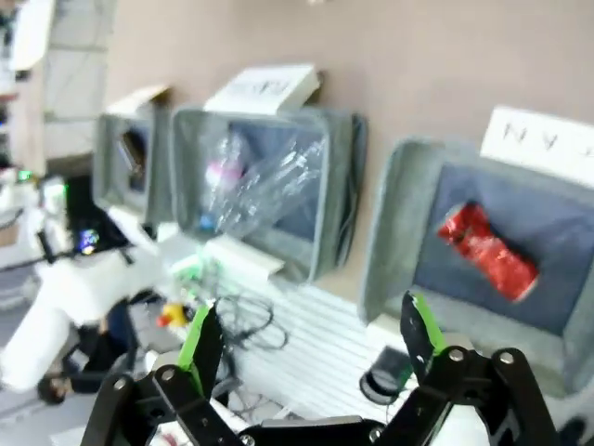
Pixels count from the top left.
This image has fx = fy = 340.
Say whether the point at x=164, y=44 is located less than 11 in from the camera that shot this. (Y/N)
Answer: N
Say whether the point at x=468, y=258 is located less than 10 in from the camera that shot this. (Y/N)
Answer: N
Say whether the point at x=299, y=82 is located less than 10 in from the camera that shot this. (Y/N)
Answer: N
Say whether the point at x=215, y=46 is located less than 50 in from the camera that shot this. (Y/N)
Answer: Y
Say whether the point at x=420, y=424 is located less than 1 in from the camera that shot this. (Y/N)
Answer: N
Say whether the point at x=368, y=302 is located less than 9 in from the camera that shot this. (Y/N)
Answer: N
